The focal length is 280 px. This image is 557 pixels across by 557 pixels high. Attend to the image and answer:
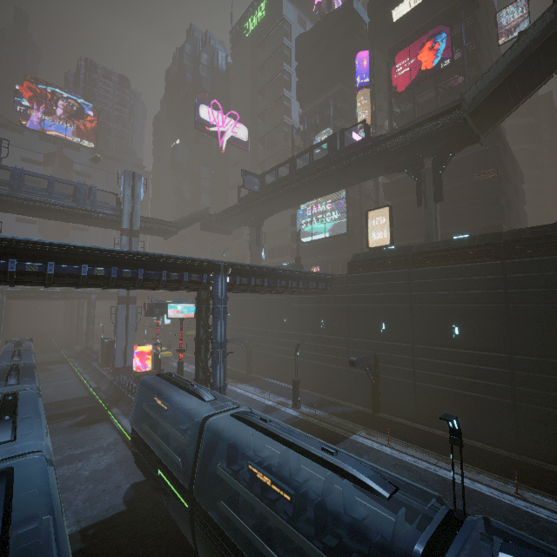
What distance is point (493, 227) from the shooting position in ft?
93.0

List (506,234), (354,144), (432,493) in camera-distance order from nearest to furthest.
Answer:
(432,493) → (506,234) → (354,144)

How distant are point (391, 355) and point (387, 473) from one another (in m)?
9.63

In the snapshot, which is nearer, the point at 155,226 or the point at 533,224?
the point at 155,226

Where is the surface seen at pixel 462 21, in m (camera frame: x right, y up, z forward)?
(19.26, 26.91, 29.14)

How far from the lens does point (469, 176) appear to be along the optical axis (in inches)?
1188

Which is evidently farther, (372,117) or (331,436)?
(372,117)

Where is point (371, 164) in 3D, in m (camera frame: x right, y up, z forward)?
(9.40, 11.51, 28.23)

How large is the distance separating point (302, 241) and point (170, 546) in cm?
3904

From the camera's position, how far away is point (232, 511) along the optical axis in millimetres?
9797

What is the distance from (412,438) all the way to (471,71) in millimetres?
37596

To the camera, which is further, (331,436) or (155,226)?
(155,226)

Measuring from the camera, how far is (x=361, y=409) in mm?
24281

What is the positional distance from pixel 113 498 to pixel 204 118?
211 ft

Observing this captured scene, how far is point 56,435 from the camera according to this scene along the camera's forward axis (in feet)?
71.8

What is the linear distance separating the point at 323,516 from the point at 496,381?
17.0 m

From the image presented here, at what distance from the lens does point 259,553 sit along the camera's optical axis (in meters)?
8.76

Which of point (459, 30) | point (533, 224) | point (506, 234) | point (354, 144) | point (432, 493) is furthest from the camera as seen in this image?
point (533, 224)

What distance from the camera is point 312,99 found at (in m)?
48.0

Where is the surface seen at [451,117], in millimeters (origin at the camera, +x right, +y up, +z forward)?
(13375, 12500, 21562)

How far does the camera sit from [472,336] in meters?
19.2

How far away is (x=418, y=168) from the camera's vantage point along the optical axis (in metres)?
26.0

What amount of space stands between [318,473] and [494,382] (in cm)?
1290
